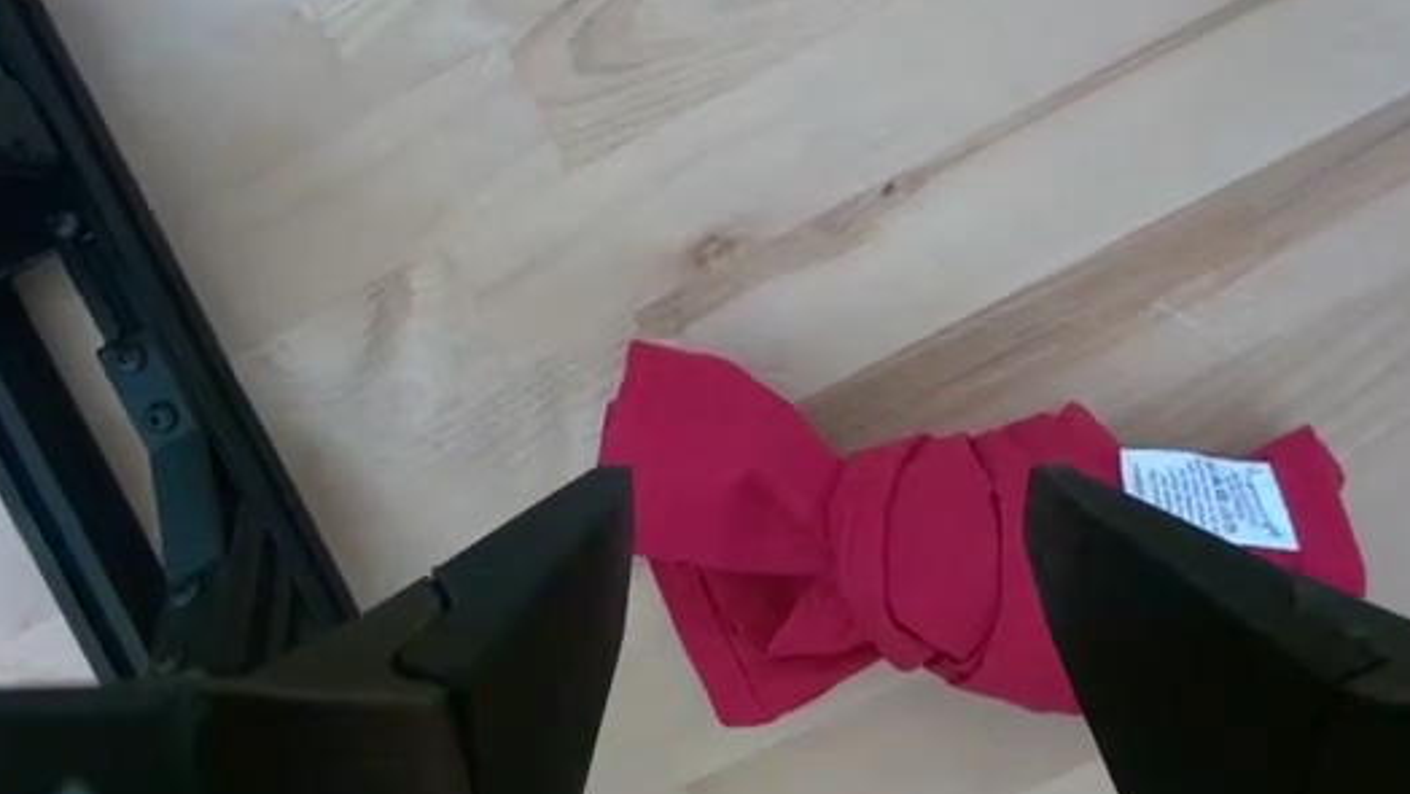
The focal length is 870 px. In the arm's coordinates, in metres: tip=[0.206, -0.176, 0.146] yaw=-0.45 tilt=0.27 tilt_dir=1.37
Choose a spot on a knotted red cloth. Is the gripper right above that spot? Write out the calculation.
Knotted red cloth: pixel (886, 550)
Spot straight below the gripper: (829, 375)
Gap right in the image ≈ 0.015 m
Gap up in the image ≈ -0.040 m
Image right, in the arm's axes = (cos(yaw), sin(yaw)) = (cos(-0.45), sin(-0.45)) = (0.900, -0.435)
Image up, in the arm's axes = (-sin(yaw), cos(yaw)) = (0.435, 0.900)
Move = gap right × image right + gap up × image up = 0.015 × (0.900, -0.435) + (-0.040) × (0.435, 0.900) = (-0.004, -0.043) m
Target = tip + move = (0.206, -0.176) + (-0.004, -0.043) = (0.202, -0.219) m
Length of the move = √((-0.004)² + (-0.043)²) = 0.043 m
Lined up (within 0.02 m)? 0.043 ≥ 0.02, so no
